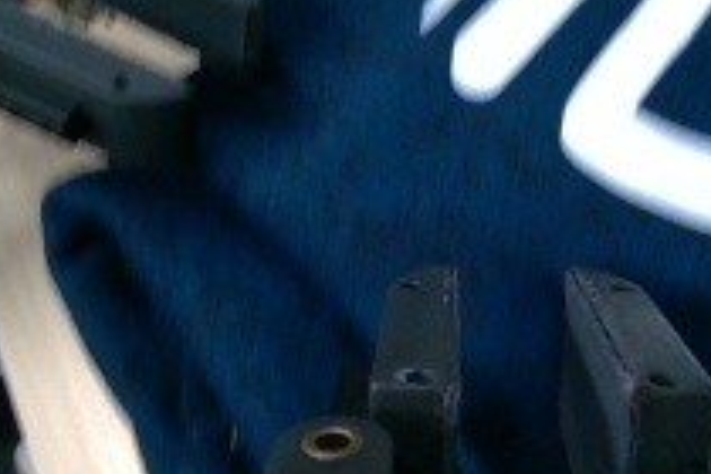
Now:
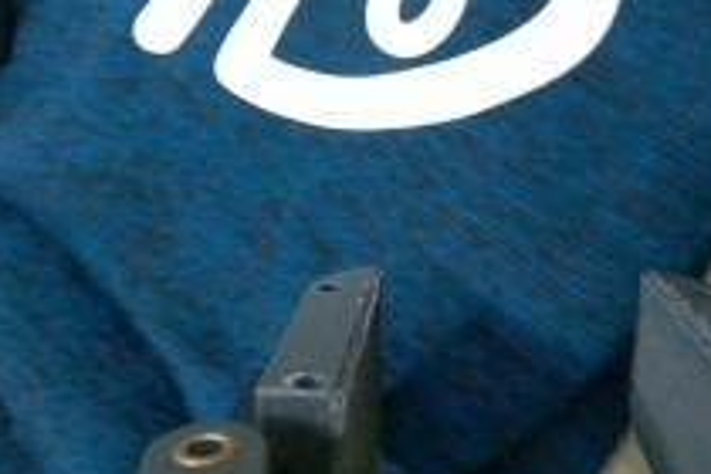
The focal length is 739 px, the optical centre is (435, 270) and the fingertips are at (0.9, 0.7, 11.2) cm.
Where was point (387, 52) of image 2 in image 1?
out of view
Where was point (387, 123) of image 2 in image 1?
out of view
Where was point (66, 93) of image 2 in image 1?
[351, 122]
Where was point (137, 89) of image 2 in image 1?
[447, 130]
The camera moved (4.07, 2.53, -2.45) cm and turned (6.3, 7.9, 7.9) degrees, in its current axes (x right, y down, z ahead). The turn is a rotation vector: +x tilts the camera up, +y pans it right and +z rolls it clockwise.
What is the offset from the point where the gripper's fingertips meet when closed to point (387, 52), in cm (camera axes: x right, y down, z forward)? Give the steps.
In image 1: out of view, so can't triangulate
Depth ≈ 12.8 cm
Right of the camera = (x − centre x) × depth / focal length = (387 − 435) × 12.8 / 739 = -0.8 cm
Down from the camera = (y − centre y) × depth / focal length = (52 − 270) × 12.8 / 739 = -3.8 cm
Offset = (right, down, depth) − fingertips = (-0.8, -3.8, 12.8) − (0.9, 0.7, 11.2) = (-1.7, -4.5, 1.6) cm
If I closed now, would that point be between the fingertips? no
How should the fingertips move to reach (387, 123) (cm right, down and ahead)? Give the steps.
In image 1: out of view, so can't triangulate
Depth ≈ 12.3 cm
Right of the camera = (x − centre x) × depth / focal length = (387 − 435) × 12.3 / 739 = -0.8 cm
Down from the camera = (y − centre y) × depth / focal length = (123 − 270) × 12.3 / 739 = -2.4 cm
Offset = (right, down, depth) − fingertips = (-0.8, -2.4, 12.3) − (0.9, 0.7, 11.2) = (-1.7, -3.1, 1.1) cm
If I closed now, would that point be between the fingertips? no
